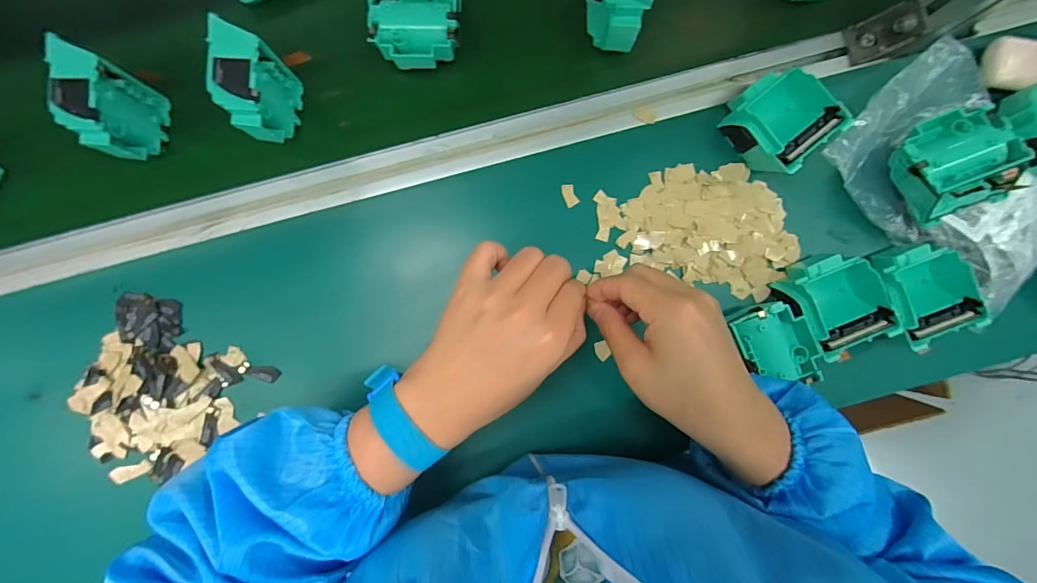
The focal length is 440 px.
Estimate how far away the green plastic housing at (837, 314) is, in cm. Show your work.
Edges: (795, 263), (838, 359)
Physical size ≈ 9.1 cm
Apparent size = √((838 - 795)² + (359 - 263)²) = 105 px
Distance from the camera = focal length · physical size / apparent size = 440 · 9.1 / 105 = 38.1 cm
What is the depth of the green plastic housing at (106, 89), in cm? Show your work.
Edges: (44, 60), (168, 134)
Physical size ≈ 12.2 cm
Apparent size = √((168 - 44)² + (134 - 60)²) = 144 px
Distance from the camera = focal length · physical size / apparent size = 440 · 12.2 / 144 = 37.3 cm
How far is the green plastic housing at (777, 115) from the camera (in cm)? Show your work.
Edges: (741, 158), (824, 85)
Physical size ≈ 9.7 cm
Apparent size = √((824 - 741)² + (158 - 85)²) = 111 px
Distance from the camera = focal length · physical size / apparent size = 440 · 9.7 / 111 = 38.5 cm
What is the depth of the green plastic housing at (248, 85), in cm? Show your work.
Edges: (207, 29), (300, 123)
Physical size ≈ 11.1 cm
Apparent size = √((300 - 207)² + (123 - 29)²) = 132 px
Distance from the camera = focal length · physical size / apparent size = 440 · 11.1 / 132 = 37.0 cm
